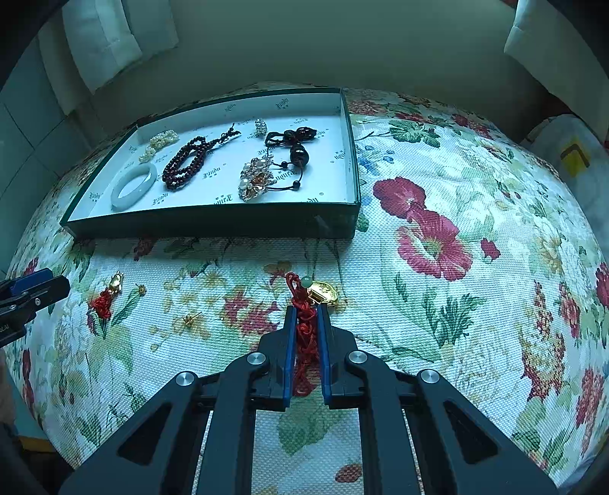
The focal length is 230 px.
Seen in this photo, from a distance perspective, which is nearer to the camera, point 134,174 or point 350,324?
point 350,324

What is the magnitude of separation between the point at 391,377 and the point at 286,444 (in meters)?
0.07

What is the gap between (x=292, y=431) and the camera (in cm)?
9.7

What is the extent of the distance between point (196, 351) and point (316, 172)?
16.8 centimetres

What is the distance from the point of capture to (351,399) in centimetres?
6.5

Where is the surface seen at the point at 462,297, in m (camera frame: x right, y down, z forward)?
(0.103, 0.029, 0.129)

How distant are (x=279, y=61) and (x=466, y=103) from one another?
0.42 metres

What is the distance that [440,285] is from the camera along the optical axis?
0.14 metres

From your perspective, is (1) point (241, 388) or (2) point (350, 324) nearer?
(1) point (241, 388)

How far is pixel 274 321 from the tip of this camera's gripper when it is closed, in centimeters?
2.0

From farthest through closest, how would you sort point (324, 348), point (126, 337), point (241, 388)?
1. point (126, 337)
2. point (324, 348)
3. point (241, 388)

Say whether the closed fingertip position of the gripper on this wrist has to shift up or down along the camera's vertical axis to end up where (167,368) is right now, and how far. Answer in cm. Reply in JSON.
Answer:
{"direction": "down", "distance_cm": 3.5}

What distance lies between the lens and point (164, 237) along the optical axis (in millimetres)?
171

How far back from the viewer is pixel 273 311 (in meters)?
0.14

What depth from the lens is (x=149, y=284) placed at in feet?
0.49

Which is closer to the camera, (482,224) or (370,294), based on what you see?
(370,294)

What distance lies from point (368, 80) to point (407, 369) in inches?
20.01

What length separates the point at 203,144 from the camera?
222mm

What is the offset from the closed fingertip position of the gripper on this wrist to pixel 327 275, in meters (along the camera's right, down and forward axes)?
(0.011, -0.023, 0.016)

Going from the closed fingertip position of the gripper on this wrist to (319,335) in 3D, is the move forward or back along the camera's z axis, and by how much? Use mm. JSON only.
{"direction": "back", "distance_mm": 33}

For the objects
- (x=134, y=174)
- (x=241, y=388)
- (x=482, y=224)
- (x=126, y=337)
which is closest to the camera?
(x=241, y=388)

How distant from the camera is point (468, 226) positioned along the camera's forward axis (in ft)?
0.52

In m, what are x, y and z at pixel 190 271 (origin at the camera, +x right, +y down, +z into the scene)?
(-0.083, 0.012, 0.152)

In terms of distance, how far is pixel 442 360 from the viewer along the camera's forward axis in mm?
110

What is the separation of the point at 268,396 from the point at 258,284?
86 millimetres

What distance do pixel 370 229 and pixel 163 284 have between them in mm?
157

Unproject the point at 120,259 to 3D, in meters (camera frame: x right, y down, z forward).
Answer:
(-0.170, 0.004, 0.163)
